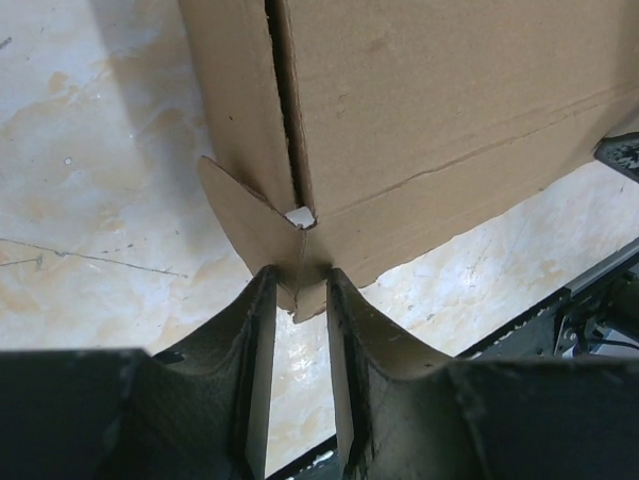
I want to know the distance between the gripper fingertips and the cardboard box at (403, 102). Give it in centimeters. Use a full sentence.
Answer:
Right now, the cardboard box at (403, 102) is 6.8 centimeters from the gripper tips.
